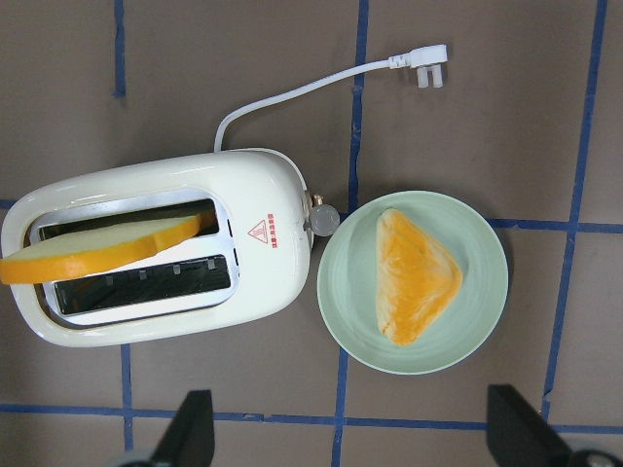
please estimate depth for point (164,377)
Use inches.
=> Approximately 20.3 inches.
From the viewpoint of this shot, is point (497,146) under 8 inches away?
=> No.
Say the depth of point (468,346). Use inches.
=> Approximately 19.3 inches.
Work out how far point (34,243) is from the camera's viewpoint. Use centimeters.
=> Approximately 31.2 centimeters.
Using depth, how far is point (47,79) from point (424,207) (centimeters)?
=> Approximately 40.9 centimeters.
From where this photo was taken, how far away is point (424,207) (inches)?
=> Approximately 18.5 inches.
